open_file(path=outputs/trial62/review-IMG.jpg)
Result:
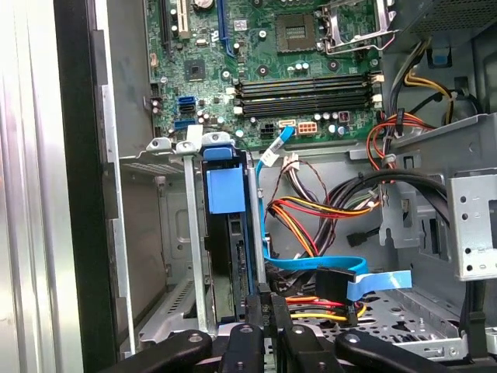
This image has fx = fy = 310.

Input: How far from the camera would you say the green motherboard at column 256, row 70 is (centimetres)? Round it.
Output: 33
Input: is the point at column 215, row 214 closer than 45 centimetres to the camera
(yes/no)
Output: Yes
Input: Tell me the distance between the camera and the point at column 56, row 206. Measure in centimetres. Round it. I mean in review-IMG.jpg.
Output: 35
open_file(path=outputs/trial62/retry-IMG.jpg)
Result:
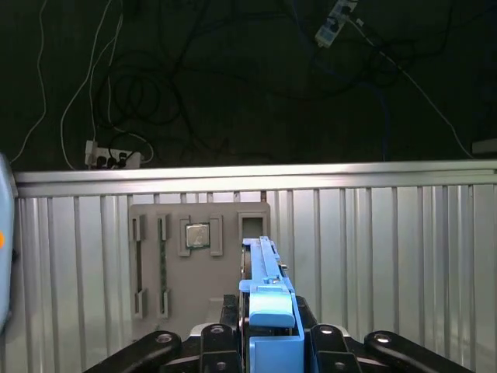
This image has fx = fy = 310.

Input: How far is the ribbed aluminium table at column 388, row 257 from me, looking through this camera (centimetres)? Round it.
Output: 47
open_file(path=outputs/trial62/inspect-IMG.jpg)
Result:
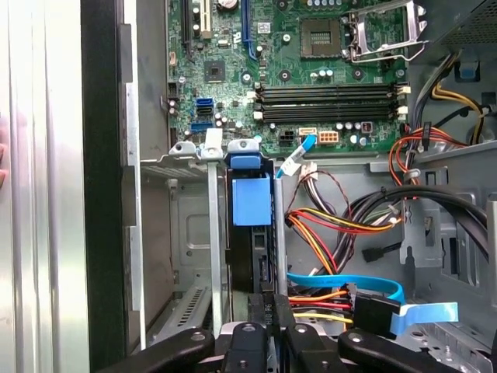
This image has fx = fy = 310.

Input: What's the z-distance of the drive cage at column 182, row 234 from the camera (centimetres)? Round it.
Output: 33
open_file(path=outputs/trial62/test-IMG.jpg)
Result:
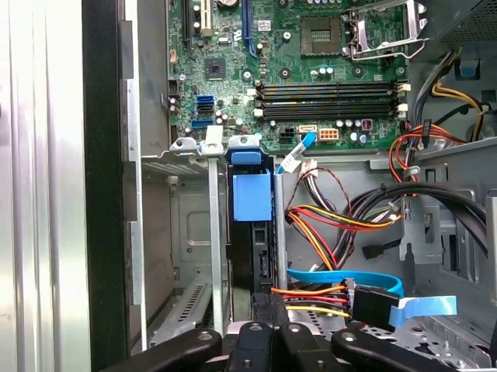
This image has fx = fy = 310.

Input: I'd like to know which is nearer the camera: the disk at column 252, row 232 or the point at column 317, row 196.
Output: disk at column 252, row 232
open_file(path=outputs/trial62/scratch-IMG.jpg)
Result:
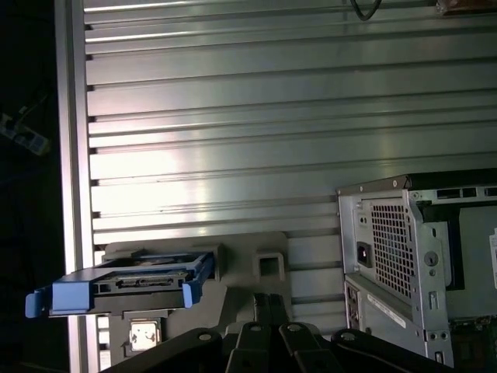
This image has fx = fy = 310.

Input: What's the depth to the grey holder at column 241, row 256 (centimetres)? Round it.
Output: 37
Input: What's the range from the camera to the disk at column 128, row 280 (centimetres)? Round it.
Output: 22
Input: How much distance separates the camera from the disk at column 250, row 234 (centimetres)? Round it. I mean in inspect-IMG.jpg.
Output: 18
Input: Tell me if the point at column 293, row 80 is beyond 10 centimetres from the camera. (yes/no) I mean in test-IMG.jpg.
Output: Yes
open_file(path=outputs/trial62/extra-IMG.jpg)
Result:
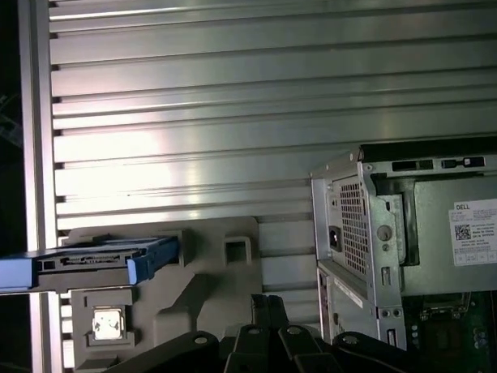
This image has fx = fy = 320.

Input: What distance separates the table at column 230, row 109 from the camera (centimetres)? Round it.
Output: 38
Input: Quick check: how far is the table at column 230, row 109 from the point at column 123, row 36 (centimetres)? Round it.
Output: 16
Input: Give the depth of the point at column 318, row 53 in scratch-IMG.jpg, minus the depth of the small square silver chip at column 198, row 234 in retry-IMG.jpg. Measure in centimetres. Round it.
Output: -6
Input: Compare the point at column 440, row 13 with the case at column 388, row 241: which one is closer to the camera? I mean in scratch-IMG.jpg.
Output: case at column 388, row 241
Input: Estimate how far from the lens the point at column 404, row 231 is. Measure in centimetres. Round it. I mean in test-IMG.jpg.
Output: 27
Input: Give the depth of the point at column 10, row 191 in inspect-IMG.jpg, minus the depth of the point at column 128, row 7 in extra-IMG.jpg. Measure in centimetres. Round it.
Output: -5
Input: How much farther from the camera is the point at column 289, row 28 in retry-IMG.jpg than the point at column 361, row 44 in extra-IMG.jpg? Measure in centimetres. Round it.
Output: 90
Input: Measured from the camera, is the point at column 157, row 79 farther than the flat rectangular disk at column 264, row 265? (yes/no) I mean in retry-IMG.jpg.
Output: Yes
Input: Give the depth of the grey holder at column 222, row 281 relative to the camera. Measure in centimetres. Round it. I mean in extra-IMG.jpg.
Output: 36
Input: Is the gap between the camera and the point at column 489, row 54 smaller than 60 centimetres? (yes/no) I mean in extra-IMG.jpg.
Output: Yes
